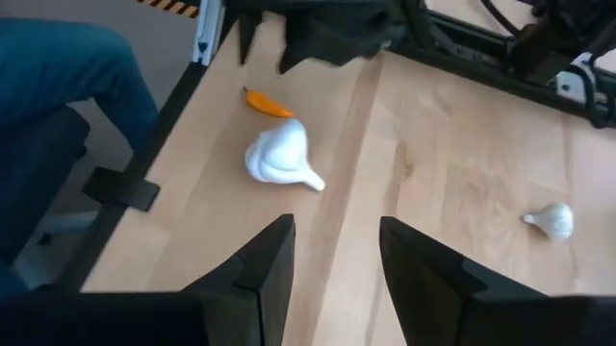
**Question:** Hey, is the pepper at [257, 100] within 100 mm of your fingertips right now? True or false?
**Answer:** false

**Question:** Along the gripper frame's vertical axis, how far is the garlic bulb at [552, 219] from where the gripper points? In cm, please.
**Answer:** 9.0 cm down

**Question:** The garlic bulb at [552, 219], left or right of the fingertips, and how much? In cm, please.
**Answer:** 22.3 cm to the right

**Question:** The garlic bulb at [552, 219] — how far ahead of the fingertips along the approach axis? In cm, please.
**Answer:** approximately 16.9 cm

